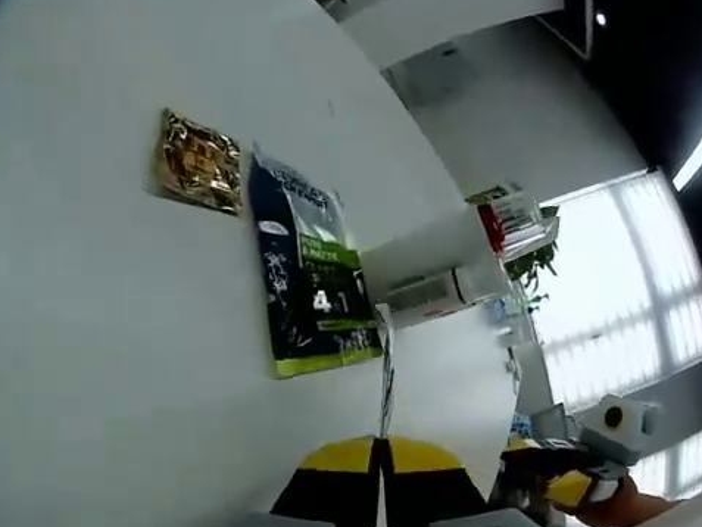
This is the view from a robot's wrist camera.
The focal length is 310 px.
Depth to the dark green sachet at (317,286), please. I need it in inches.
Approx. 8.2 inches.

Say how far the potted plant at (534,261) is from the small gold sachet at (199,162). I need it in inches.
Approx. 43.6 inches.

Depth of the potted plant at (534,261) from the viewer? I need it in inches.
Approx. 38.5 inches.

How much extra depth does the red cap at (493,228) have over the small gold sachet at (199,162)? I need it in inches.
Approx. 2.4 inches.

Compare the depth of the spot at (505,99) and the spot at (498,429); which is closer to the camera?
The spot at (498,429).

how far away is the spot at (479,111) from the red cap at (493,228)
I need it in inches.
Approx. 113.8 inches.

